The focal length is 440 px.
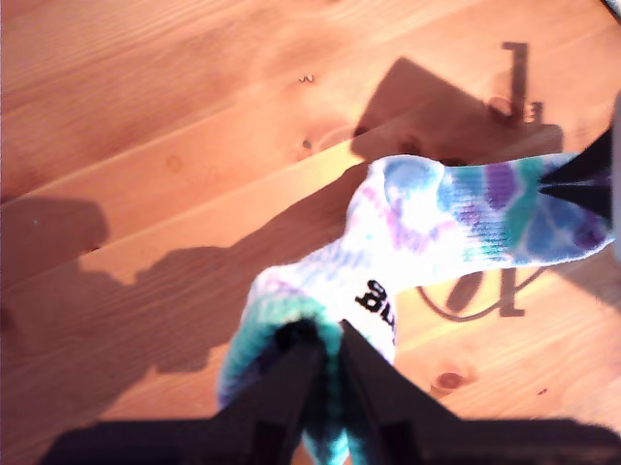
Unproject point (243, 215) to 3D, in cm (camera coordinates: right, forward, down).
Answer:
(-5.0, 27.9, -1.6)

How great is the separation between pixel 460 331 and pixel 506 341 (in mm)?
35

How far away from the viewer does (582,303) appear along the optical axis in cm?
31.1

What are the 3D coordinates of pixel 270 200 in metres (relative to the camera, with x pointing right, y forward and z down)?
(-0.032, 0.280, -0.026)

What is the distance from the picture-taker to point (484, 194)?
0.281 meters

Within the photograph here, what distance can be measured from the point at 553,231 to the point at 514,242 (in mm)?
25

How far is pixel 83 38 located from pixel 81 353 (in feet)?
0.625

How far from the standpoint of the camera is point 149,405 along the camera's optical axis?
282mm

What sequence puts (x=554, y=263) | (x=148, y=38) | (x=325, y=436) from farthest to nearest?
(x=554, y=263) > (x=148, y=38) > (x=325, y=436)

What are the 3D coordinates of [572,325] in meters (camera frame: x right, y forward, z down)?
(0.178, 0.312, 0.060)

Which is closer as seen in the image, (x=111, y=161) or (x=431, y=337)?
(x=111, y=161)

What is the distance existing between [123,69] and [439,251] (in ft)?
0.726

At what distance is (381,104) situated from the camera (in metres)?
0.283

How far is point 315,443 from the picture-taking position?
4.24 inches

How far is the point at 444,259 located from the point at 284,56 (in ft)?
0.531

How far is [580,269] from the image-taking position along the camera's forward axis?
309mm

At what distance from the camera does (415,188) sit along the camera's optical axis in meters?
0.269

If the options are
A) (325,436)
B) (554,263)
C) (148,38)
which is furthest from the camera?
(554,263)

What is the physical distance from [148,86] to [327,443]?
0.237 meters

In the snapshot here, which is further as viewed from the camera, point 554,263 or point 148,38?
point 554,263

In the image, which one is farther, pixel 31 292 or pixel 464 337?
pixel 464 337

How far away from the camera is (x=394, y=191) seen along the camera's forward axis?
0.886ft

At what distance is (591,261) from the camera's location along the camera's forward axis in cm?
30.9
